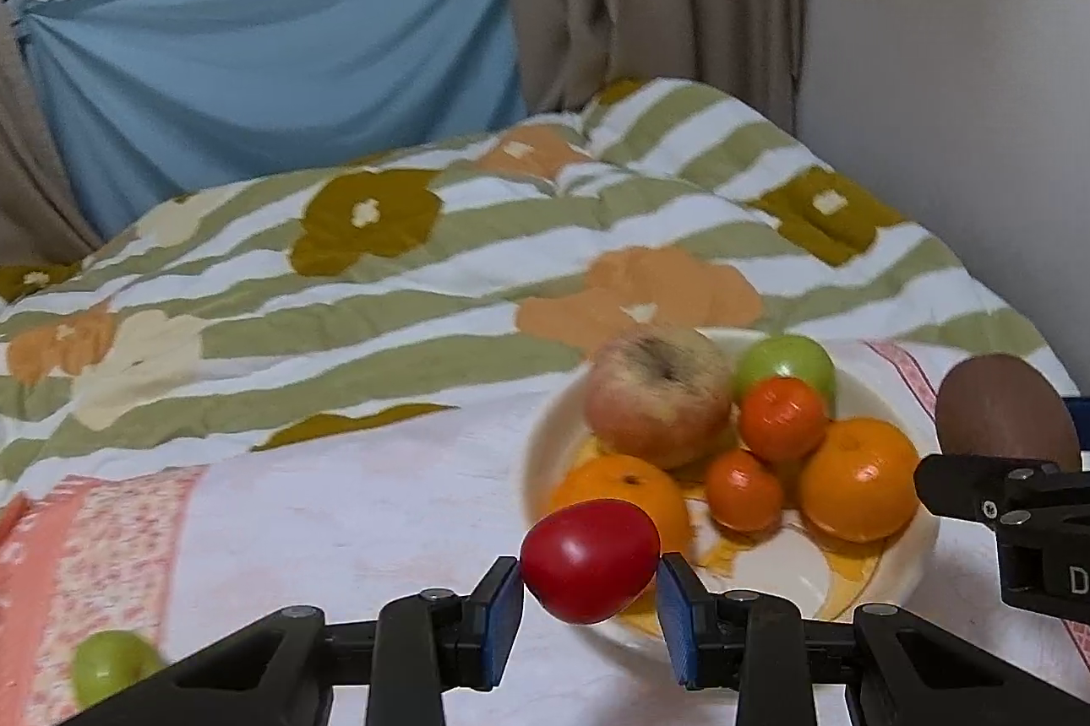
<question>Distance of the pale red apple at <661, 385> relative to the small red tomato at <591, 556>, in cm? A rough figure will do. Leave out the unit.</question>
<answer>15</answer>
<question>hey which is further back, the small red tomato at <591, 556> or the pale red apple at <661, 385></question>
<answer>pale red apple</answer>
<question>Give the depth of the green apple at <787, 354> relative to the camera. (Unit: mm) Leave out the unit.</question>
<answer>302</answer>
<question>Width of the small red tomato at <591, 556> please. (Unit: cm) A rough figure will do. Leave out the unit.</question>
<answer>3</answer>
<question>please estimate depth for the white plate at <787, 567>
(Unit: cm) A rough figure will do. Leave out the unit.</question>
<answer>27</answer>
